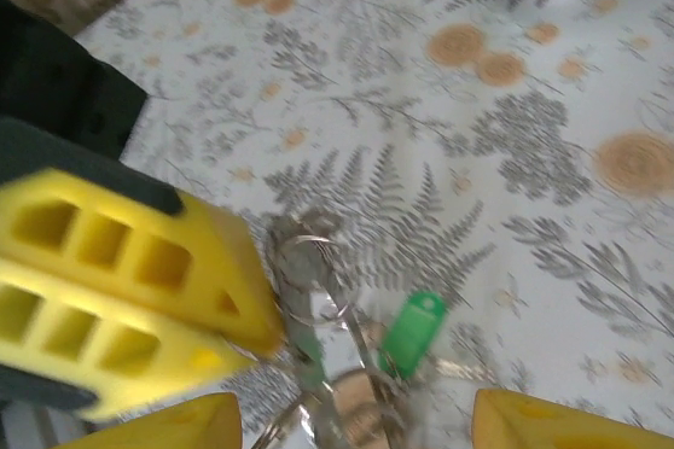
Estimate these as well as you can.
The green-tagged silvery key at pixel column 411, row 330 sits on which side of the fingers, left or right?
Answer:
right
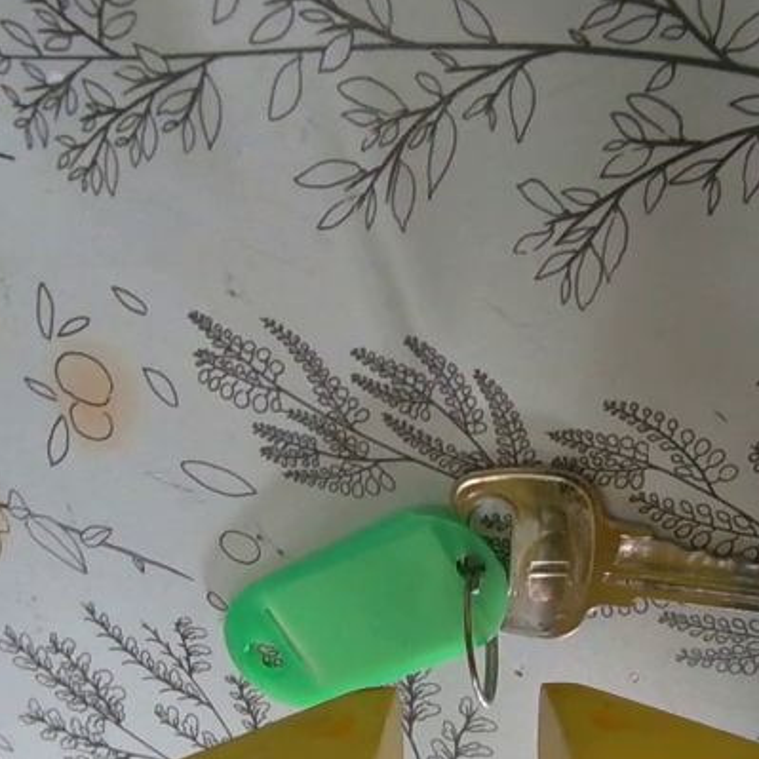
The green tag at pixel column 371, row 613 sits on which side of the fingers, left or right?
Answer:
left
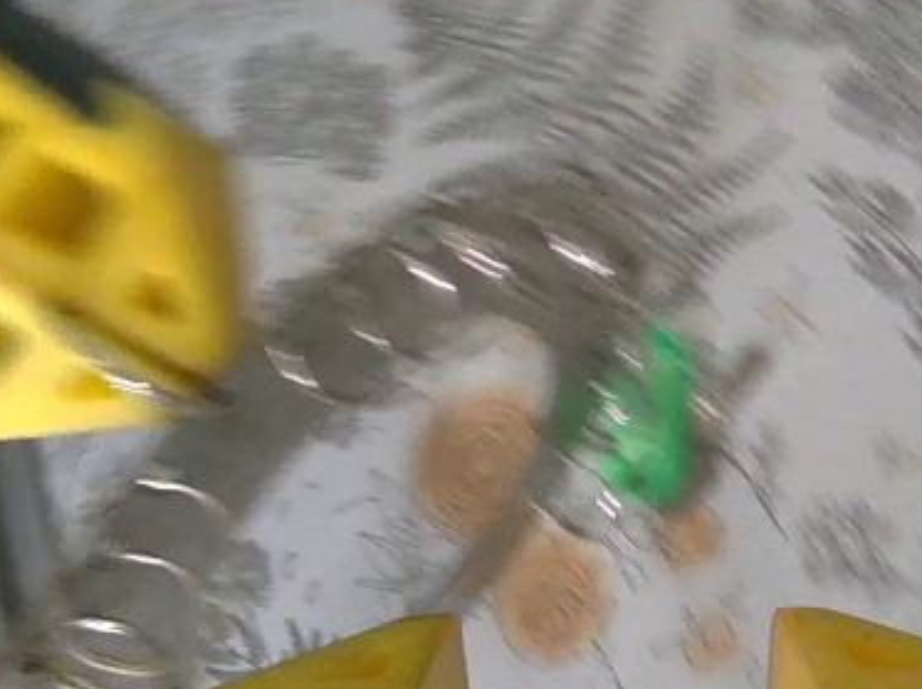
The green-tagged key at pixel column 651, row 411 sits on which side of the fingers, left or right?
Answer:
right
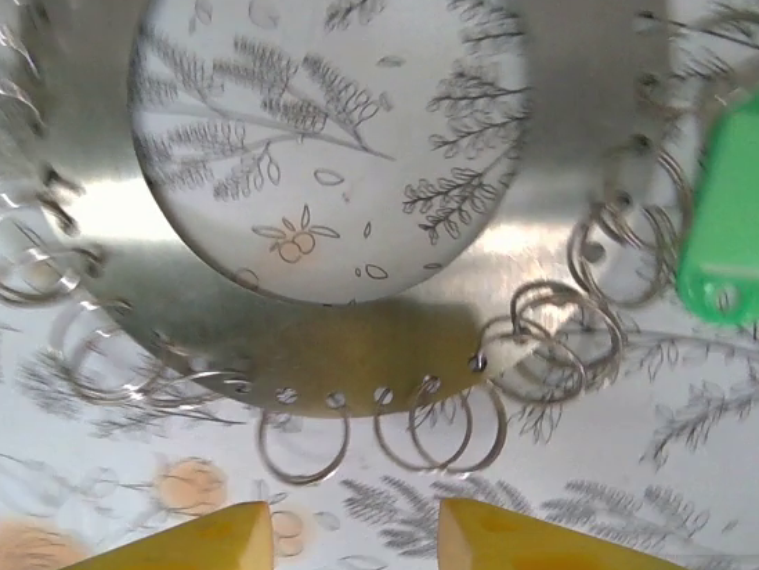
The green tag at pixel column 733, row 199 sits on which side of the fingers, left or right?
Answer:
right
